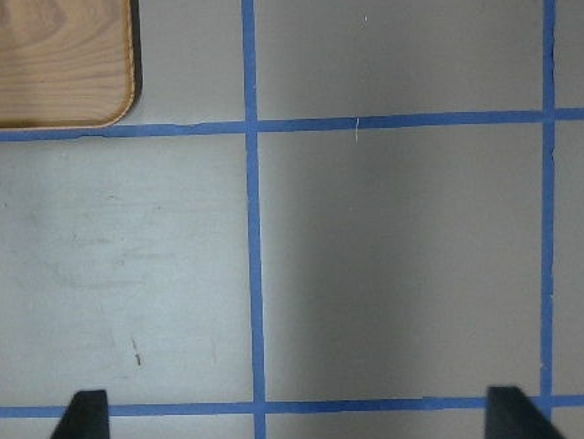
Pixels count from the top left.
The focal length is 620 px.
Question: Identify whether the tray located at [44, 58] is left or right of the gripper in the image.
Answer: left

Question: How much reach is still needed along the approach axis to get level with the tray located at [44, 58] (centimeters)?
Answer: 36.7 centimeters

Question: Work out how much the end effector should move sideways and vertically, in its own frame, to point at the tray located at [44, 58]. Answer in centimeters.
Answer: left: 17.9 centimeters / up: 12.2 centimeters

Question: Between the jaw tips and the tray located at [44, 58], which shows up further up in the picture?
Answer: the tray located at [44, 58]

